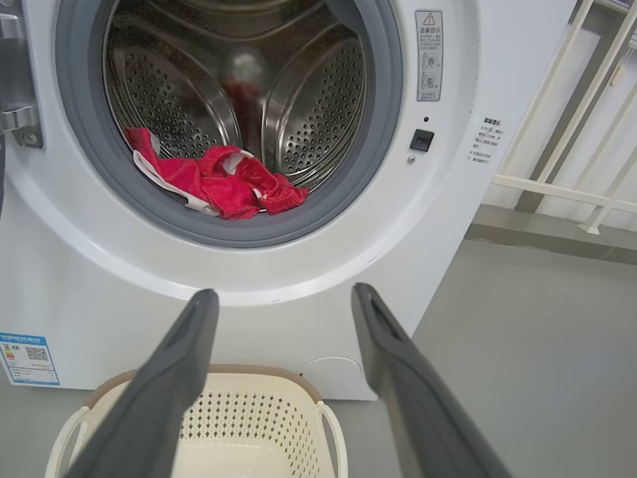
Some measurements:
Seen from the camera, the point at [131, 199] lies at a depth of 35.2 centimetres.
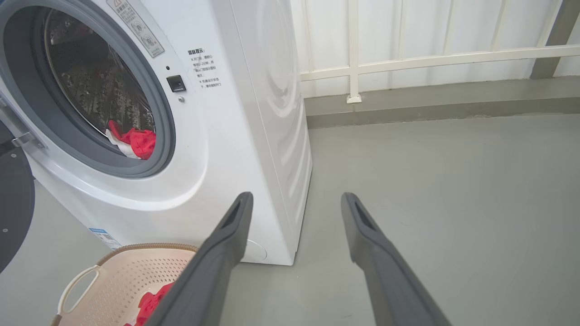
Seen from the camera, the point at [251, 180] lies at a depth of 36.0 centimetres.
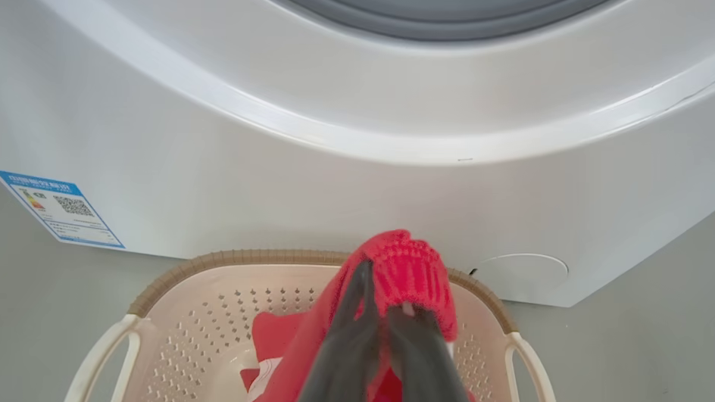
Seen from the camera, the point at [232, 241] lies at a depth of 34.5 centimetres.
